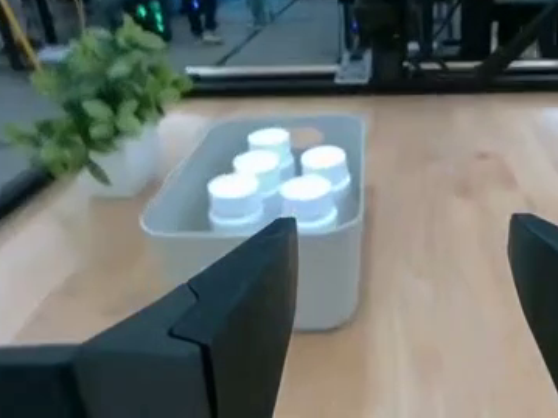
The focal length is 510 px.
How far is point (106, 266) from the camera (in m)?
0.40
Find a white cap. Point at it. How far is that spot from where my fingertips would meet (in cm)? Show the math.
Where the fingertips would meet: at (400, 231), depth ≈ 11.0 cm
White cap: at (306, 191), depth ≈ 34.9 cm
Forward = object depth - fingertip depth = 34.9 - 11.0 = 23.9 cm
Right of the fingertips ≈ -4.3 cm
Down from the fingertips ≈ 1.5 cm
Distance = √(forward² + right² + down²) = √(23.9² + (-4.3)² + 1.5²) = 24.3 cm
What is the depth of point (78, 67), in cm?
42.7
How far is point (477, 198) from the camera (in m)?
0.47
